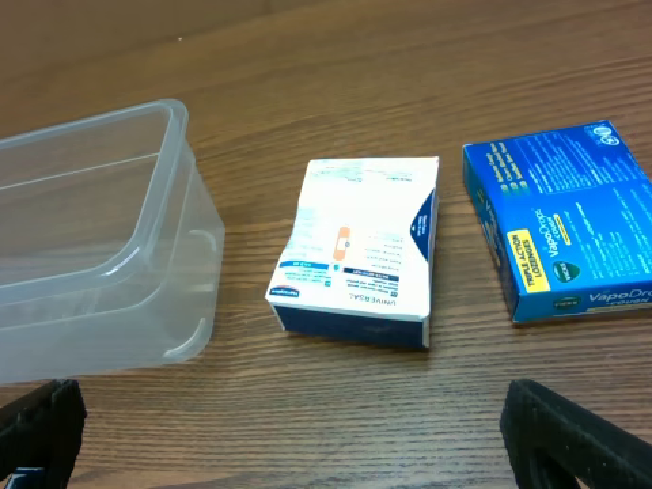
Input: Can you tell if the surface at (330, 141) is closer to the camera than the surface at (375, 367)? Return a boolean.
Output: False
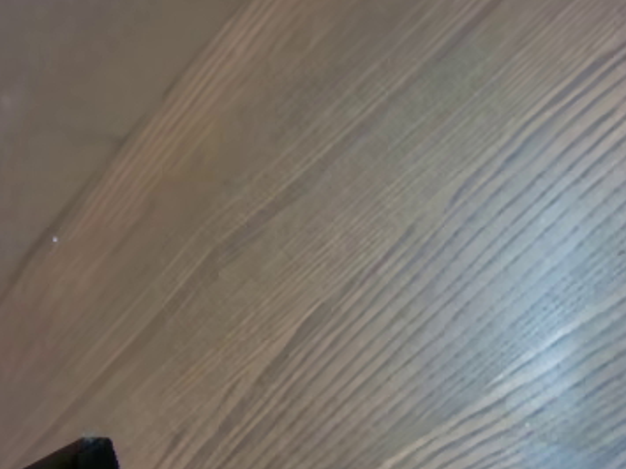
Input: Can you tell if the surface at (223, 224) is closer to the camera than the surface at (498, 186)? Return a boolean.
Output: False
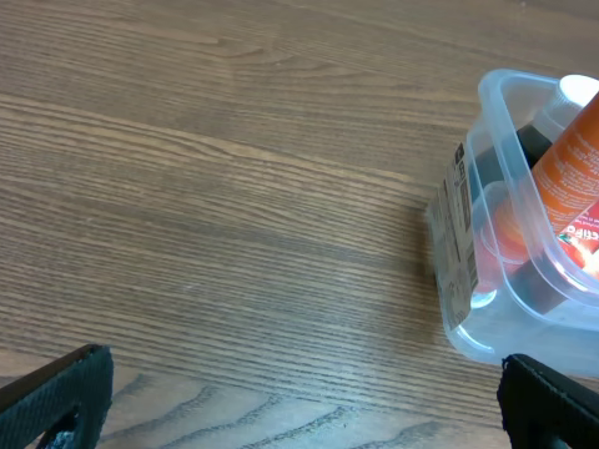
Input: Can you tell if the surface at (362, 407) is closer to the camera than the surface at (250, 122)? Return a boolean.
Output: True
